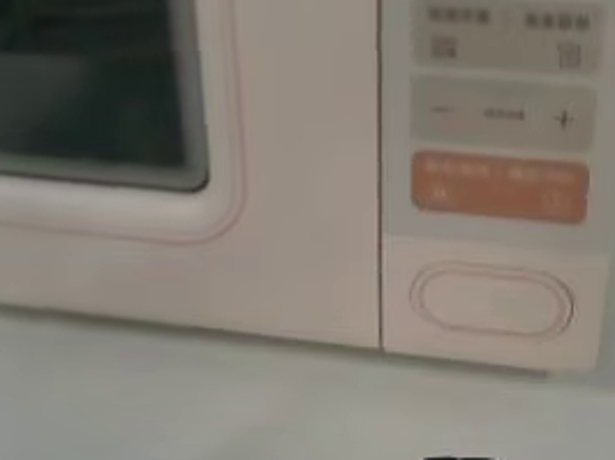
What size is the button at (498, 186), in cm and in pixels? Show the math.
True size: about 5.7 cm
Edges: (413, 179), (586, 194)
Size in the image = sqrt((586 - 413)^2 + (194 - 179)^2) = 174 px
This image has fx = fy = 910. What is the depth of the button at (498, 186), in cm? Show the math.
Distance = focal length * true size / size in the image = 910 * 5.7 / 174 = 29.8 cm
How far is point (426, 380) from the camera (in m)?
0.351
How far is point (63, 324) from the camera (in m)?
0.374
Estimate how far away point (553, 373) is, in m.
0.356
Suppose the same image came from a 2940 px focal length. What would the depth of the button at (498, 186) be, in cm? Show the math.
Distance = focal length * true size / size in the image = 2940 * 5.7 / 174 = 96.3 cm
